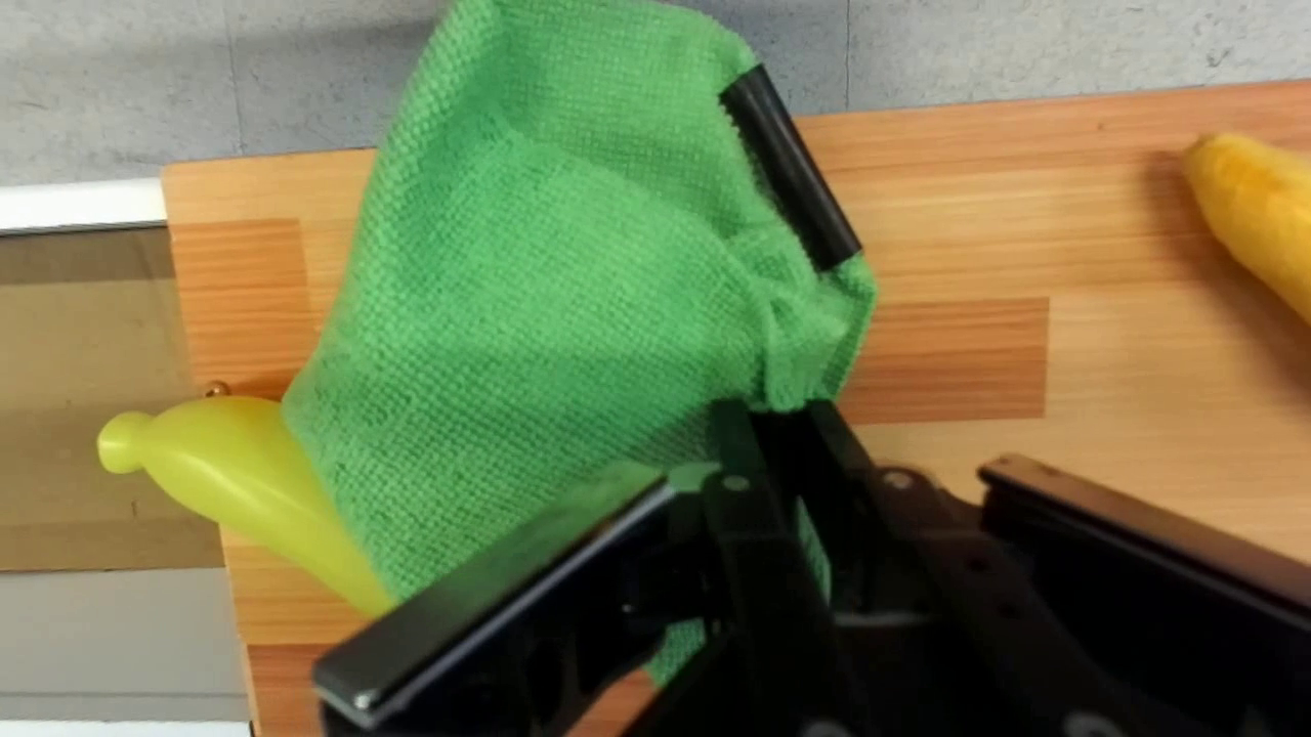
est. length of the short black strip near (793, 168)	4.7 cm
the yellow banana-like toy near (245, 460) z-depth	18.7 cm
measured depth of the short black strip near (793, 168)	16.7 cm
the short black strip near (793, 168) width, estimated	1.2 cm
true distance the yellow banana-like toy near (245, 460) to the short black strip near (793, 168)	15.0 cm
